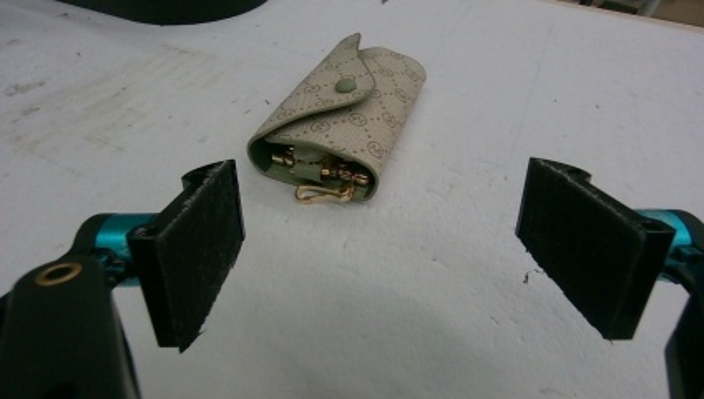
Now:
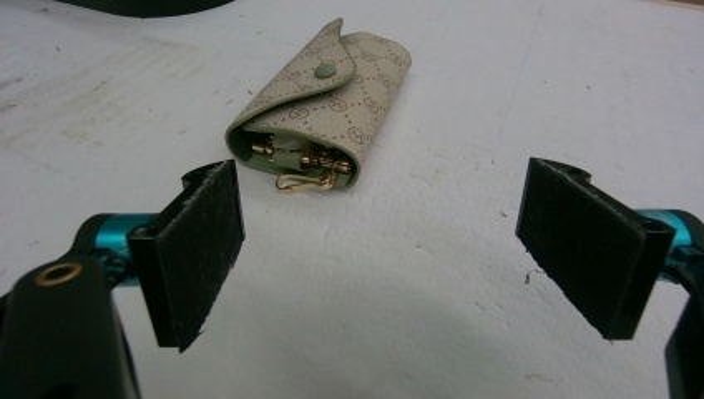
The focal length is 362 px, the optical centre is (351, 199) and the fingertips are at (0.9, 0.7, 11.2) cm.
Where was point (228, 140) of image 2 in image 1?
[249, 150]
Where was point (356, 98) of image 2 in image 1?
[374, 113]
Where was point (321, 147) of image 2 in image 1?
[341, 160]
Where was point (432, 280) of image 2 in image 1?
[448, 293]
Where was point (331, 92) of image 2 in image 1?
[351, 106]
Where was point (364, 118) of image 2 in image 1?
[382, 133]
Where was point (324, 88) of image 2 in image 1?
[345, 103]
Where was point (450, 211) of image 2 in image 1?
[465, 226]
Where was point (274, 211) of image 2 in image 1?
[293, 222]
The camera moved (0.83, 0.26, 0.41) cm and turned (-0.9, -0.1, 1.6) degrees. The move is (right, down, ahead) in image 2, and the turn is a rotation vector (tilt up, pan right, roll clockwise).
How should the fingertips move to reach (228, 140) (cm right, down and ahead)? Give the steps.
Match in image 1: (249, 150)
Lens distortion: small
Without the rotation = (249, 150) rotated by (0.9, 0.1, -1.6) degrees = (248, 147)
Shift in x = 248 - 228 = 20 px
Pixels from centre = 248 - 351 = -103 px
Depth = (focal length * move right - pixels from centre * move ahead) / shift = (362 * 0.83 - (-103) * 0.41) / 20 = (300.46 - (-42.23)) / 20 = 342.69 / 20 = 17.1 cm
Right of the camera = (x - centre x) * depth / focal length = (228 - 351) * 17.1 / 362 = -5.8 cm
Down from the camera = (y - centre y) * depth / focal length = (140 - 199) * 17.1 / 362 = -2.8 cm
Offset = (right, down, depth) - fingertips = (-5.8, -2.8, 17.1) - (0.9, 0.7, 11.2) = (-6.7, -3.5, 5.9) cm
Would closing now pinch that exact spot? no
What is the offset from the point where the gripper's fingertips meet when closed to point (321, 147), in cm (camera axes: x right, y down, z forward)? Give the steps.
Match in image 1: (341, 160)
Lens distortion: small
Without the rotation = (341, 160) rotated by (0.9, 0.1, -1.6) degrees = (340, 155)
Shift in x = 340 - 321 = 19 px
Pixels from centre = 340 - 351 = -11 px
Depth = (focal length * move right - pixels from centre * move ahead) / shift = (362 * 0.83 - (-11) * 0.41) / 19 = (300.46 - (-4.51)) / 19 = 304.97 / 19 = 16.1 cm
Right of the camera = (x - centre x) * depth / focal length = (321 - 351) * 16.1 / 362 = -1.3 cm
Down from the camera = (y - centre y) * depth / focal length = (147 - 199) * 16.1 / 362 = -2.3 cm
Offset = (right, down, depth) - fingertips = (-1.3, -2.3, 16.1) - (0.9, 0.7, 11.2) = (-2.2, -3.0, 4.9) cm
Would closing now pinch that exact spot? no
